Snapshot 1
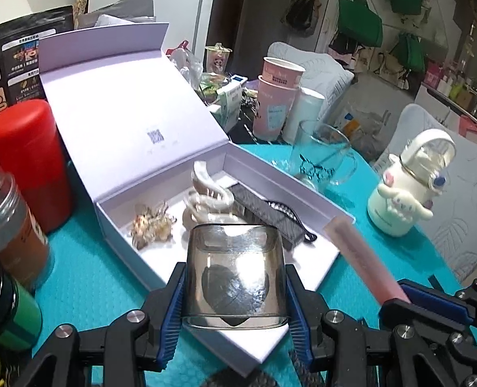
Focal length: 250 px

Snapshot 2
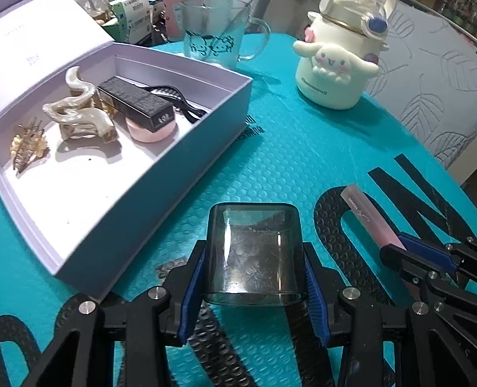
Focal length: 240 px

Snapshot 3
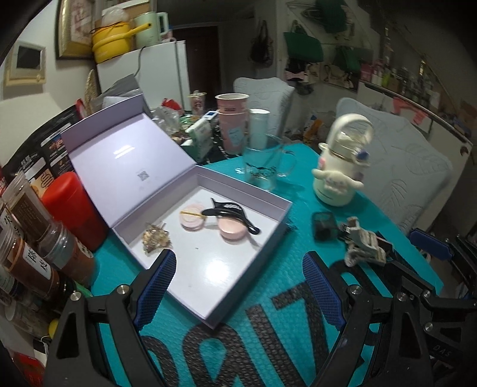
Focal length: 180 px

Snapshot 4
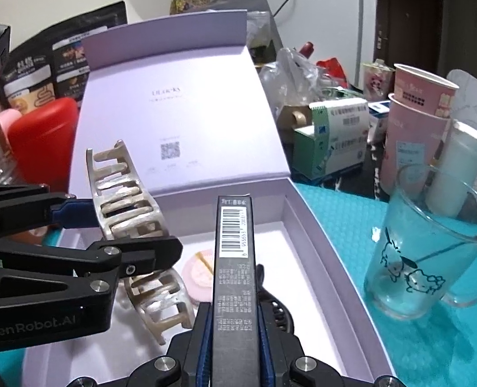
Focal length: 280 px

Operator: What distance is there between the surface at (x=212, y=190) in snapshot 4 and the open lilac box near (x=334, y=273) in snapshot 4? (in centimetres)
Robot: 13 cm
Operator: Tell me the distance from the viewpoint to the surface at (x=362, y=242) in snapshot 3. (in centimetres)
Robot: 22 cm
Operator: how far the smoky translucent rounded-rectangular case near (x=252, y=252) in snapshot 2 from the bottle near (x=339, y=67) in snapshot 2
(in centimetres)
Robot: 23 cm
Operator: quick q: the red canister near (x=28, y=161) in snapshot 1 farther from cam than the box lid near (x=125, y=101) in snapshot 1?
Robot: no
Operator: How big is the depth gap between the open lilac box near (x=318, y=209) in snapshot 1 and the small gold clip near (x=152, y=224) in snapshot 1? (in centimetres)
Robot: 6 cm
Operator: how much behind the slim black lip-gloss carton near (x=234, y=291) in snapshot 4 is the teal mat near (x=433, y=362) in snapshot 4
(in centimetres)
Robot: 4 cm
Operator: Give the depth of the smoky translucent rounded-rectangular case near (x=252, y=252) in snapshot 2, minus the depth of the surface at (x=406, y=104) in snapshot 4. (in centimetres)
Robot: -17 cm
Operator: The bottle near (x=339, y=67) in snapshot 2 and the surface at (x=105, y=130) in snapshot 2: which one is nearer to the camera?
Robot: the surface at (x=105, y=130) in snapshot 2
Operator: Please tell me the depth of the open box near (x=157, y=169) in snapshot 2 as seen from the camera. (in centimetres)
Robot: 14 cm
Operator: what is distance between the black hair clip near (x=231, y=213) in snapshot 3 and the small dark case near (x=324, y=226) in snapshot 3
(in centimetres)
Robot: 16 cm
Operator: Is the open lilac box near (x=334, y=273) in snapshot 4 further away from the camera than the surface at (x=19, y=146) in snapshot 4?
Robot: no
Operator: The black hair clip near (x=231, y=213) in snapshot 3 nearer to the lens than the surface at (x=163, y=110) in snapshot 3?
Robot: yes
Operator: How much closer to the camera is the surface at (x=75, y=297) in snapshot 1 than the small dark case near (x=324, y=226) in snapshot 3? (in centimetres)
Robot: 8 cm
